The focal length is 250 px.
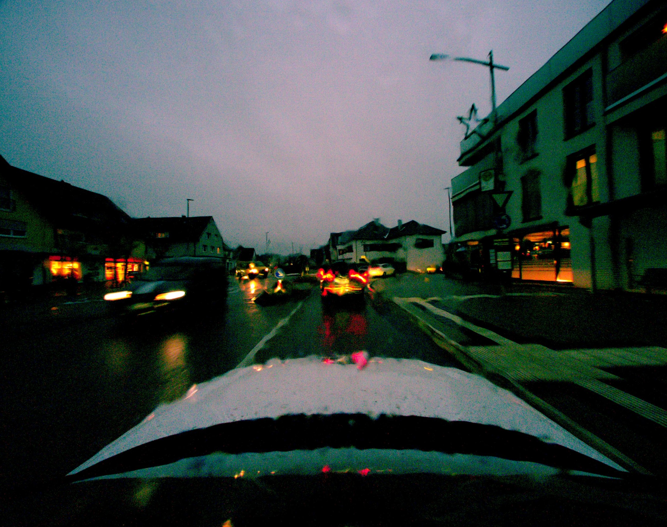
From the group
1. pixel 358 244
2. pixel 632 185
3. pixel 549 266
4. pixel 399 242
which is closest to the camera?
pixel 632 185

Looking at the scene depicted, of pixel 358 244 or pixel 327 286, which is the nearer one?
pixel 327 286

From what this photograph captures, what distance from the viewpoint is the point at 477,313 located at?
245 inches

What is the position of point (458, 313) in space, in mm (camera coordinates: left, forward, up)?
(-3111, 6476, -1326)

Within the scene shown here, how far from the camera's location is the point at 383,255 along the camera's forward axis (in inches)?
2214

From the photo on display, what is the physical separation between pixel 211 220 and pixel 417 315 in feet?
188

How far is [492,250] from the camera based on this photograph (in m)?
16.0

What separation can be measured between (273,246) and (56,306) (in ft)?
26.0

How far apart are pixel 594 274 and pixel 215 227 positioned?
59.8 meters

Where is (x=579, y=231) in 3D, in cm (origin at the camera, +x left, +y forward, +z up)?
(-1029, 1064, 127)

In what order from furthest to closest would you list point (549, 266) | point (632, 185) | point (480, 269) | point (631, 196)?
point (480, 269) → point (549, 266) → point (632, 185) → point (631, 196)

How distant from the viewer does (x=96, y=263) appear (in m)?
28.4

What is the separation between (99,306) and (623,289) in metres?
19.0

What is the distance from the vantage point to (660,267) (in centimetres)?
810

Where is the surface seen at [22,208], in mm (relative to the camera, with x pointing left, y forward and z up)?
(27481, 21751, 4651)

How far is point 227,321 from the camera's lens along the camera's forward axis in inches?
262

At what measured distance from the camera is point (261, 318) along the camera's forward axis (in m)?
7.04

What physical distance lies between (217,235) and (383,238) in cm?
3750

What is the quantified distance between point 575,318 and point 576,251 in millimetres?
7724

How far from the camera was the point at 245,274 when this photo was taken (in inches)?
1105

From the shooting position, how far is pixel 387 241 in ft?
186

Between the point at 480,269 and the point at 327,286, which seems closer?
the point at 327,286

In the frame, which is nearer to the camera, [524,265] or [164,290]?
[164,290]
